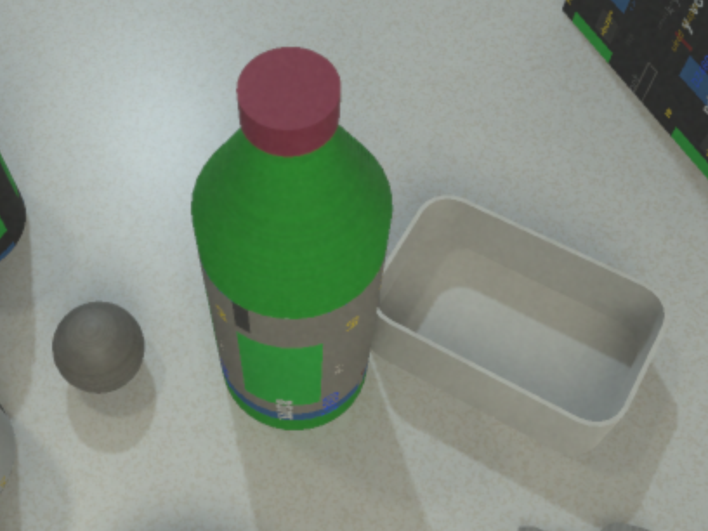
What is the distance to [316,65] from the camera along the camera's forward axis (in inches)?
10.83

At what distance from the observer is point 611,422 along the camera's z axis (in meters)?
0.404

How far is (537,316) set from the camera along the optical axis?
0.466 meters

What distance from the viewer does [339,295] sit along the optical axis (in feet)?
1.055

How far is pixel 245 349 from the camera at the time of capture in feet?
1.192

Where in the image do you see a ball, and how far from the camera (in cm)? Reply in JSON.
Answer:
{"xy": [98, 347], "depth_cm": 40.6}

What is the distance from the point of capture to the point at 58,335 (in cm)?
41.3

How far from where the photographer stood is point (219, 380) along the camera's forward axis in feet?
1.459

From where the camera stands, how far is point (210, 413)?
0.437 meters
